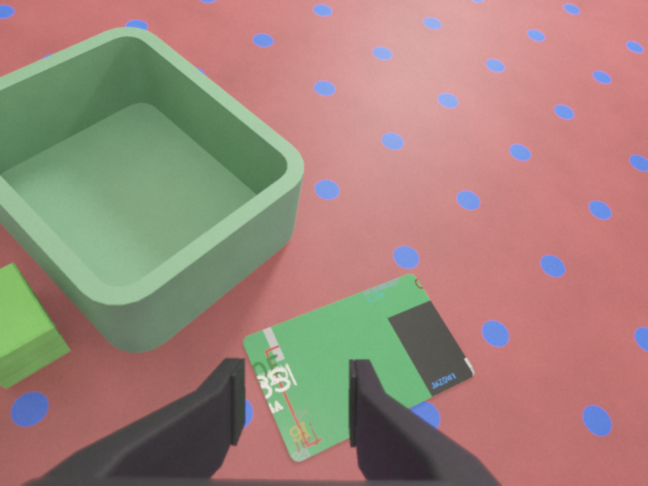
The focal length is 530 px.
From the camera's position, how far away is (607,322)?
0.250m

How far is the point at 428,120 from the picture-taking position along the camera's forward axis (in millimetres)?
308

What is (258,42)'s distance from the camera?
1.061 ft

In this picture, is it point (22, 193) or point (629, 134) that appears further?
point (629, 134)

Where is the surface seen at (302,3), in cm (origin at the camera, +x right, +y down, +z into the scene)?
(-1.4, -16.0, 35.1)

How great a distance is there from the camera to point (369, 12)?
1.170ft

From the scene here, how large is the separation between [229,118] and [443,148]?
126mm

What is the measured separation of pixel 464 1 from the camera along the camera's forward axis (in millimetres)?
380

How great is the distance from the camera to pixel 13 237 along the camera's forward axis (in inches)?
9.07

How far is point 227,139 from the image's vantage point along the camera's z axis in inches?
9.66

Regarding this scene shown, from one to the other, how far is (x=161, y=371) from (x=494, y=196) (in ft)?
0.617

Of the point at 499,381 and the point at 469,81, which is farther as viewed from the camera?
the point at 469,81

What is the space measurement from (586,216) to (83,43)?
26.5 centimetres

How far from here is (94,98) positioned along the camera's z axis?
0.256 meters

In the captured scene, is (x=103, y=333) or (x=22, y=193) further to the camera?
(x=22, y=193)

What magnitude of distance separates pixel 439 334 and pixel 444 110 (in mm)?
146

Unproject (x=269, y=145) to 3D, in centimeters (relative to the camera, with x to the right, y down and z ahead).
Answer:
(-2.3, -4.1, 22.3)
